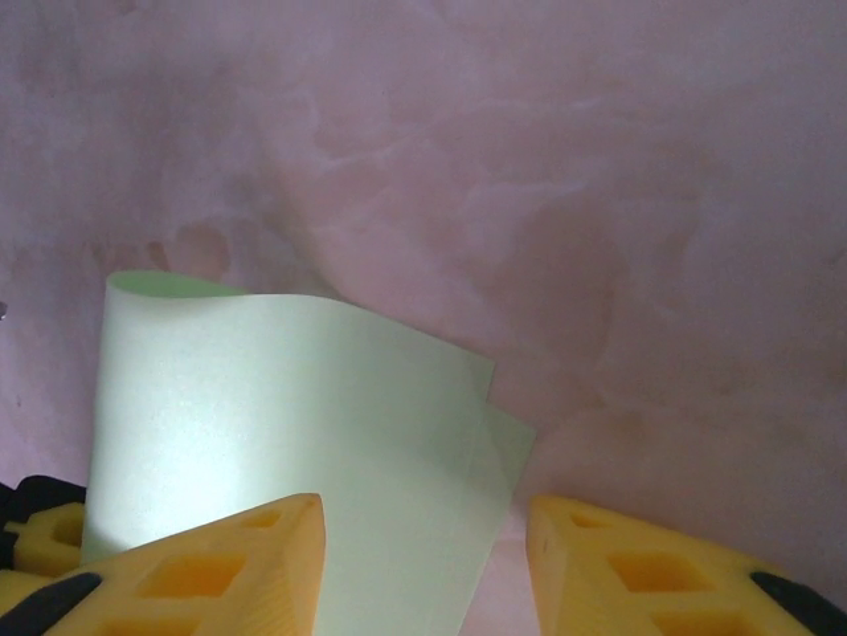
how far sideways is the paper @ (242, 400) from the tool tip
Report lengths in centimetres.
4.0cm left.
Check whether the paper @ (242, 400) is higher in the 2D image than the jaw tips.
Yes.
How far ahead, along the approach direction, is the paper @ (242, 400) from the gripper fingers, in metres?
0.025m or so.
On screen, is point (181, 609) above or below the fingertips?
Point (181, 609) appears below the fingertips in the photo.
